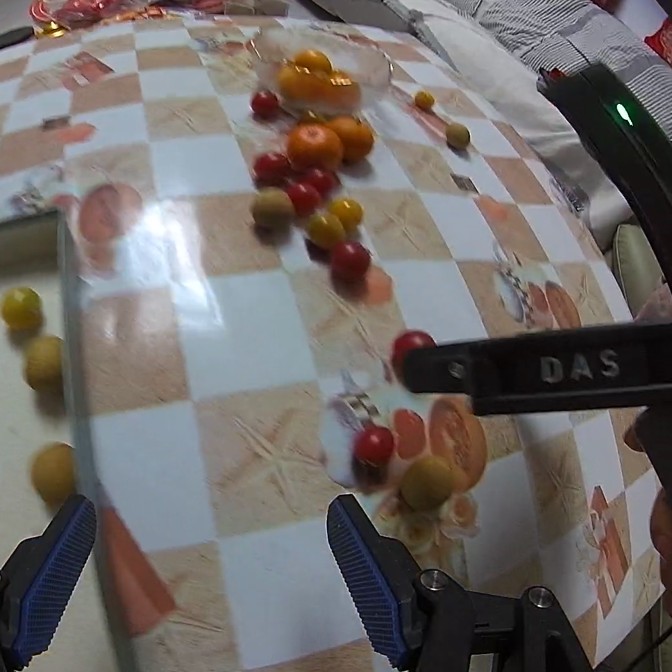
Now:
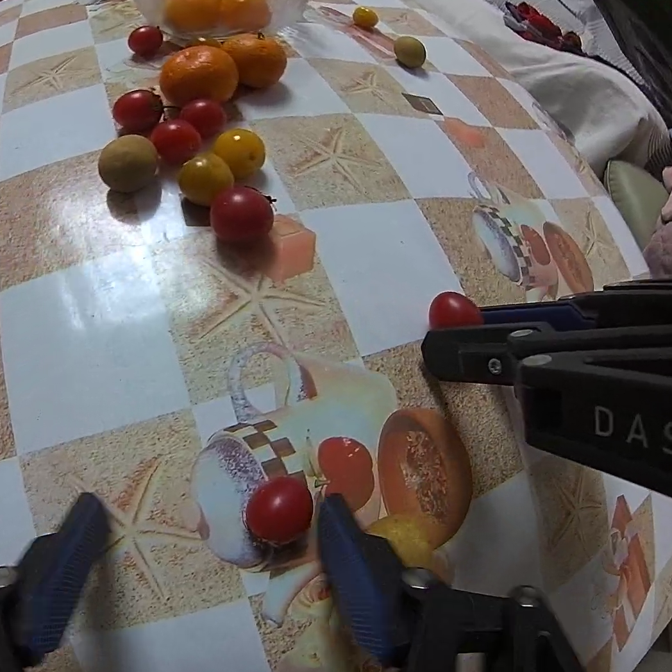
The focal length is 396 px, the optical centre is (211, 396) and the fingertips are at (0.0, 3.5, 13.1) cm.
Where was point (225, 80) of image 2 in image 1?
[334, 155]
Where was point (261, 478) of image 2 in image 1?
[360, 428]
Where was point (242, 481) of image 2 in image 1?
[348, 429]
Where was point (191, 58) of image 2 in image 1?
[312, 135]
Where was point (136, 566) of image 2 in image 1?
[277, 482]
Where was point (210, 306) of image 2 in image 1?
[327, 316]
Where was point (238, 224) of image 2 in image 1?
[348, 266]
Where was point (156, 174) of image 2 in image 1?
[291, 220]
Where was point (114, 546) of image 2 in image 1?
[263, 467]
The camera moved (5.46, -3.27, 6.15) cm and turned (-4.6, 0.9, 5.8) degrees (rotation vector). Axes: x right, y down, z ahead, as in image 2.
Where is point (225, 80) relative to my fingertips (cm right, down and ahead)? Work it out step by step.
Match in image 1: (334, 155)
Lens distortion: too large to triangulate
Depth ≈ 14.3 cm
Right of the camera ≈ 0.7 cm
Down from the camera ≈ -14.9 cm
Offset = (right, down, depth) - fingertips = (0.7, -14.9, 14.3) - (0.0, 3.5, 13.1) = (0.7, -18.4, 1.2) cm
Between the fingers? no
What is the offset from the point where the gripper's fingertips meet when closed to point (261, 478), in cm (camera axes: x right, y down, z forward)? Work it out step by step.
Match in image 1: (360, 428)
Lens distortion: small
With the camera's turn undone = (360, 428) rotated by (4.6, -0.9, -5.8) degrees = (354, 381)
Shift in y = 381 - 478 = -97 px
Pixels from centre = 381 - 396 = -15 px
Depth = (focal length × move down - pixels from centre × move ahead) / shift = (396 × (-3.27) - (-15) × 6.15) / (-97) = (-1294.92 - (-92.25)) / (-97) = -1202.67 / (-97) = 12.4 cm
Right of the camera = (x - centre x) × depth / focal length = (261 - 211) × 12.4 / 396 = 1.6 cm
Down from the camera = (y - centre y) × depth / focal length = (478 - 396) × 12.4 / 396 = 2.6 cm
Offset = (right, down, depth) - fingertips = (1.6, 2.6, 12.4) - (0.0, 3.5, 13.1) = (1.6, -0.9, -0.7) cm
Between the fingers? maybe
